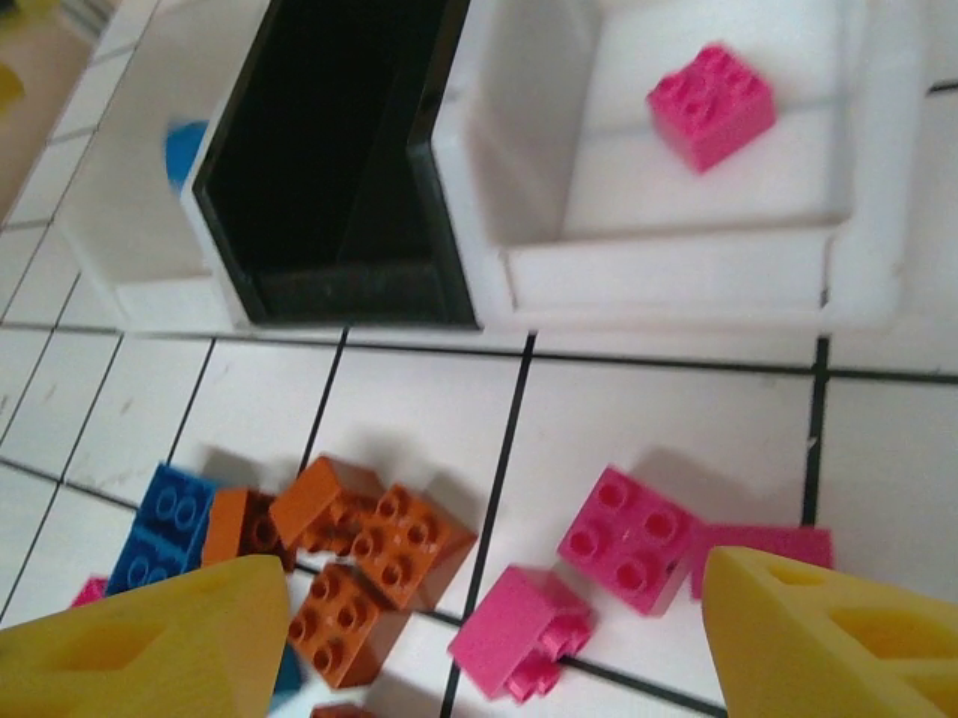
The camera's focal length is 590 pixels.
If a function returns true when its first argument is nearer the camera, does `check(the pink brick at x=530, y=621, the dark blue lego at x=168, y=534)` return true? Yes
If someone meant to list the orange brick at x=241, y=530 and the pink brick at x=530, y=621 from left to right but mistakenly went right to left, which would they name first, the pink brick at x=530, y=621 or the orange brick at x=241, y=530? The pink brick
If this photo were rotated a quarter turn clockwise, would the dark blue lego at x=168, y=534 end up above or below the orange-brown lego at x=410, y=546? Above
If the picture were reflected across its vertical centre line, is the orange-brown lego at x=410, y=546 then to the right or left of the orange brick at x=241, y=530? Left
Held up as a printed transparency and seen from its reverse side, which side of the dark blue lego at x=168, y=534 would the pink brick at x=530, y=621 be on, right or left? Left
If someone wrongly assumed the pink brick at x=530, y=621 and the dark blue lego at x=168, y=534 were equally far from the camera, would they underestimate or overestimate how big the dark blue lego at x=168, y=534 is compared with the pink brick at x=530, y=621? Underestimate
